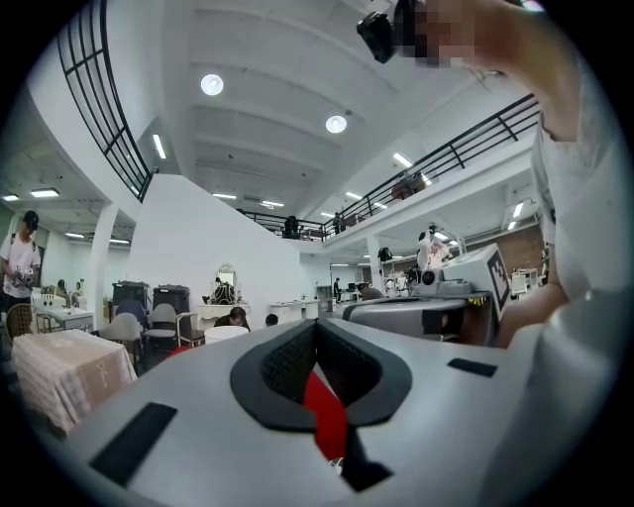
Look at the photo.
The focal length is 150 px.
The vector from the surface at [210, 224] to the surface at [189, 214] has a length of 0.49 m.
Seen from the camera, of the surface at [379, 176] and the surface at [420, 163] the further one is the surface at [379, 176].
Out of the surface at [187, 339] and the surface at [225, 213], closest to the camera is the surface at [187, 339].
The range from the camera to the surface at [210, 224] is 2.68 m.
Measured point to point, the surface at [225, 213] and the surface at [420, 163] are 4.67 m apart.
Checking the surface at [189, 214] against the surface at [384, 136], the one with less depth is the surface at [189, 214].
